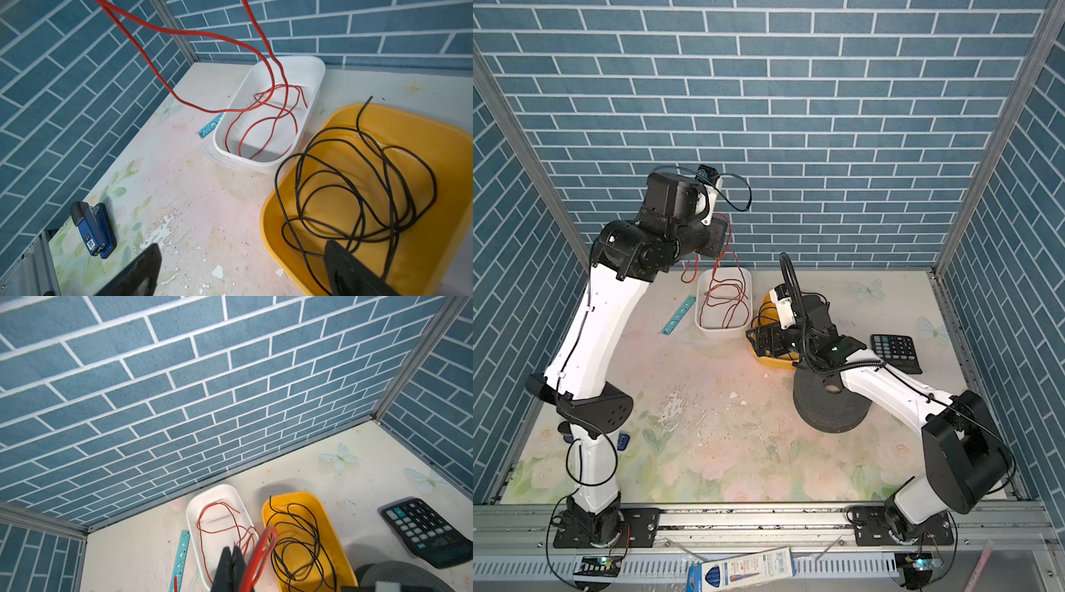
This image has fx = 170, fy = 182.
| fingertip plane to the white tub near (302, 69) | 34 cm |
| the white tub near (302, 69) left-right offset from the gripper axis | 14 cm right |
